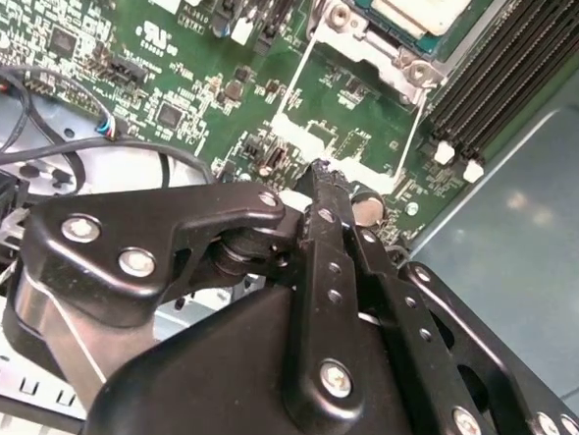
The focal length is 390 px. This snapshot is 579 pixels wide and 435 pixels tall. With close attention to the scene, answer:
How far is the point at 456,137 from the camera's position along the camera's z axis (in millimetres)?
201

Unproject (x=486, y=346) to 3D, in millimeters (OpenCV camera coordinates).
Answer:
(50, 32, 97)

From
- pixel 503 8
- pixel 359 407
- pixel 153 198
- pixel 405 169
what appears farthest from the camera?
pixel 405 169

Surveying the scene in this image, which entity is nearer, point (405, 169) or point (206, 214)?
point (206, 214)

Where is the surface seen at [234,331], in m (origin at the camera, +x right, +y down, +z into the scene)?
(-0.010, 0.020, 0.070)

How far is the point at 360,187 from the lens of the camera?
0.227 m

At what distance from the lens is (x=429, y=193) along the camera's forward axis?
8.96 inches

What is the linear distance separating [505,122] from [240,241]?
165mm

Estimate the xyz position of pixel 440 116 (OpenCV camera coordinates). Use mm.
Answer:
(78, -52, 198)

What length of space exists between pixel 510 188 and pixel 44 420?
0.918 ft

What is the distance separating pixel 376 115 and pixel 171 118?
4.26 inches

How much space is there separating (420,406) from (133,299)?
53 mm

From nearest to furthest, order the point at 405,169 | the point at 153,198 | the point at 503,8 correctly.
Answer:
the point at 153,198
the point at 503,8
the point at 405,169

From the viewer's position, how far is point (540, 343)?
266 millimetres

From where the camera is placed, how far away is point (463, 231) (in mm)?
214

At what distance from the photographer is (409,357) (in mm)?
76

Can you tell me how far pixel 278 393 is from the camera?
63mm

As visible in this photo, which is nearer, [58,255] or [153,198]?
[58,255]

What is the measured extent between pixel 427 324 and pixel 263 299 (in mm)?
38

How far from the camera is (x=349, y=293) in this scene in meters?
0.086

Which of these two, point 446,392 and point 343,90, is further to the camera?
point 343,90

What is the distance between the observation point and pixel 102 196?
0.080 metres
